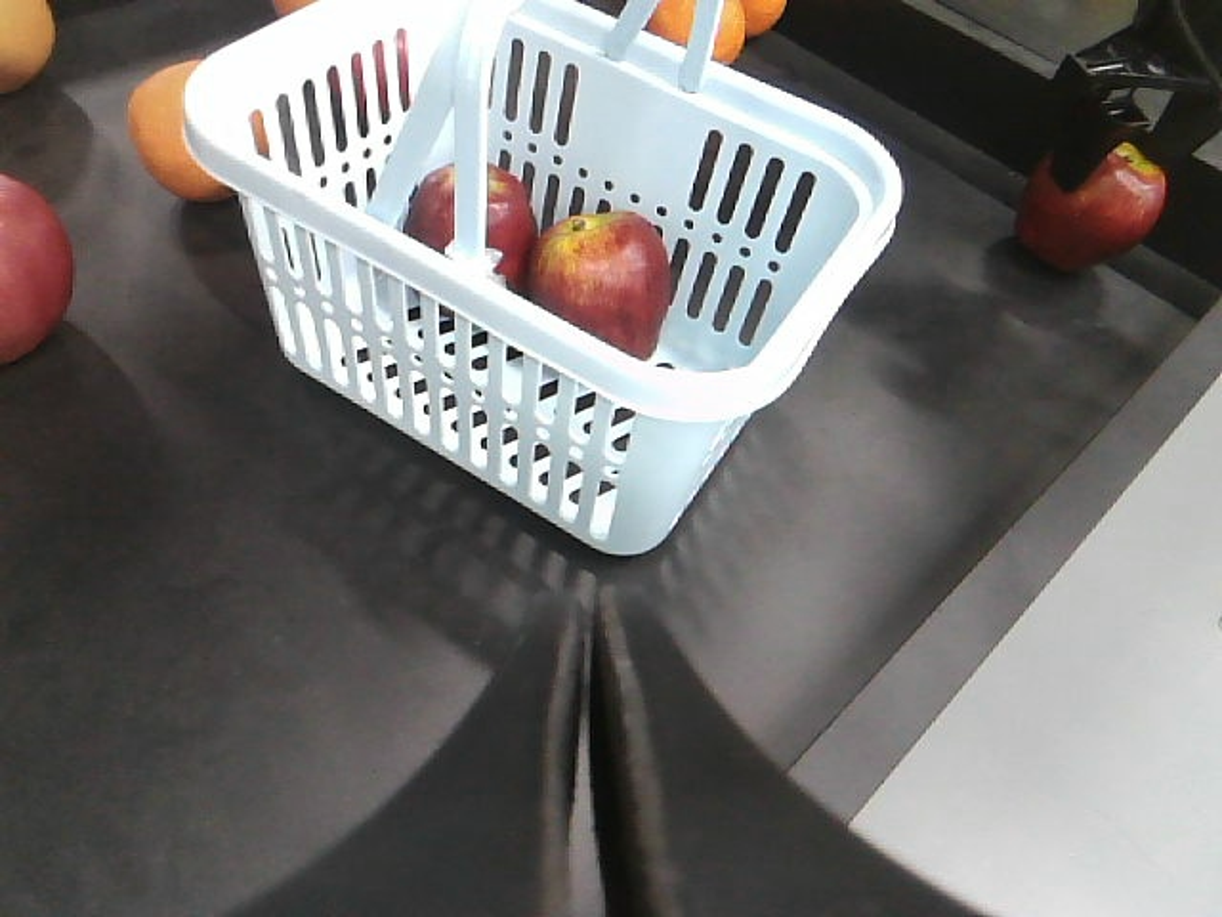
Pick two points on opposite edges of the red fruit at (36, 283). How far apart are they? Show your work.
True size ≈ 7.3 cm
Edges: (36, 191), (36, 346)
Size in the image = 346 - 191 = 155 px
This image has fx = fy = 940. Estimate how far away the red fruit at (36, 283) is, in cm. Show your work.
Depth = focal length * true size / size in the image = 940 * 7.3 / 155 = 44.3 cm
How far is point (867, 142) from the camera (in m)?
0.412
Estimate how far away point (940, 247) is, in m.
0.628
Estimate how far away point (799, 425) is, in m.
0.506
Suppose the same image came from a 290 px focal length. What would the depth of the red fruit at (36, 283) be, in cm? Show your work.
Depth = focal length * true size / size in the image = 290 * 7.3 / 155 = 13.7 cm
